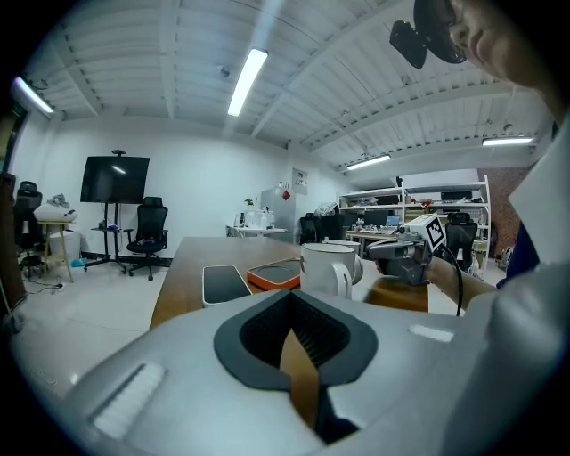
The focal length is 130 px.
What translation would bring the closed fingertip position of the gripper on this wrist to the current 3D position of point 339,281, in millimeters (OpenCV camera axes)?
(51, 8, 27)

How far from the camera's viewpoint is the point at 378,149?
292.2cm

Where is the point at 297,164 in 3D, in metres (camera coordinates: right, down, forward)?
(0.306, -1.646, 3.349)

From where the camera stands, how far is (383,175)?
3638 mm

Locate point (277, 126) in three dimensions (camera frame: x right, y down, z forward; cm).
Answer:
(-19.8, -224.9, 258.9)

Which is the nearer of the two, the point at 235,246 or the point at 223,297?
the point at 223,297

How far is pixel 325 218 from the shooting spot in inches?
76.54

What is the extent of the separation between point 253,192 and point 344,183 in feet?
10.988

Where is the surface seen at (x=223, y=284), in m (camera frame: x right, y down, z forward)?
(-0.119, 0.111, 0.232)

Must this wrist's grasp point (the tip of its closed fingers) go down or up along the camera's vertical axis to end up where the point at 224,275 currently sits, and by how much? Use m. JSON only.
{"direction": "down", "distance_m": 0.055}

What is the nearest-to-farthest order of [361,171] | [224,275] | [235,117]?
[224,275]
[235,117]
[361,171]

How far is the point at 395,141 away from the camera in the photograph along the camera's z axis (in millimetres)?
2383

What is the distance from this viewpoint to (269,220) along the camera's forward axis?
176.1cm

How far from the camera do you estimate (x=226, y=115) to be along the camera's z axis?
2.152 m

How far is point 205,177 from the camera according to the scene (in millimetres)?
2269

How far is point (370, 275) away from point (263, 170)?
3093mm

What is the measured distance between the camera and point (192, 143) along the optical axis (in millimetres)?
2049

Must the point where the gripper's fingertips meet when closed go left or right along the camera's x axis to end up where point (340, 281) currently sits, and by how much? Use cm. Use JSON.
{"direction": "right", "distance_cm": 5.2}

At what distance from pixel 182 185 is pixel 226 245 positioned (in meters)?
2.257

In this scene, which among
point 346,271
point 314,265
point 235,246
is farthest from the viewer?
point 235,246

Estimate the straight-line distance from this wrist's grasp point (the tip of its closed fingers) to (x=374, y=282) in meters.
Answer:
0.287

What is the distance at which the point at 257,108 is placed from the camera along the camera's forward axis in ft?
6.698

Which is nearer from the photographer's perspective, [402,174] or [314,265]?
[314,265]

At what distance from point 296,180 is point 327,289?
3.440 metres

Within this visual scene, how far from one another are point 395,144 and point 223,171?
4134 mm

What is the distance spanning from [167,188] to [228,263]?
2541mm

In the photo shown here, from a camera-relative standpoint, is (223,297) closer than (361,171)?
Yes
